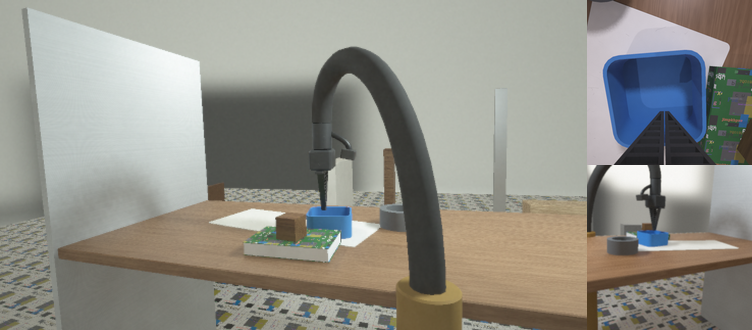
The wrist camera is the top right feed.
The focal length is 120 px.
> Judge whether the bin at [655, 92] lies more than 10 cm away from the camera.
Yes.
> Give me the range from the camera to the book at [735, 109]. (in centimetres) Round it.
The camera is 17 cm from the book at [735, 109].
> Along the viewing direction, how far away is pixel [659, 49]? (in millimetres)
Pixel [659, 49] sits about 179 mm away.
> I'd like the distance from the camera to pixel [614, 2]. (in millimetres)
Roughly 164 mm from the viewpoint.
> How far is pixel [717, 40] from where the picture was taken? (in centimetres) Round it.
Close to 18 cm.
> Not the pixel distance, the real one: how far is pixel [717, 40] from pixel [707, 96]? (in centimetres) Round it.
Somewhere around 8 cm.
